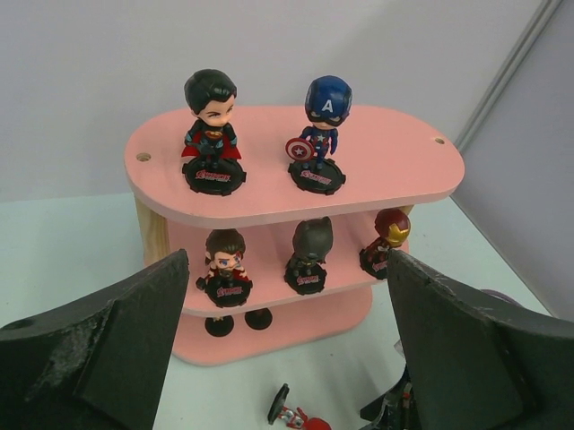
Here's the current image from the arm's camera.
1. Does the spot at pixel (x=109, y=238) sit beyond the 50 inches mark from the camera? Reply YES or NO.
NO
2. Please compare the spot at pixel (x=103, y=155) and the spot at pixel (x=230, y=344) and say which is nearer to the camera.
spot at pixel (x=230, y=344)
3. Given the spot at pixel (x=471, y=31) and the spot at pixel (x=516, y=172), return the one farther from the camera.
spot at pixel (x=516, y=172)
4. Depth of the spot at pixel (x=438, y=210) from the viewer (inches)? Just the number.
37.0
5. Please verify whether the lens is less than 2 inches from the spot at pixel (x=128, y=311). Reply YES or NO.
NO
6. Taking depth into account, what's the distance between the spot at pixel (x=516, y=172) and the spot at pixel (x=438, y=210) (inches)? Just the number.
8.2
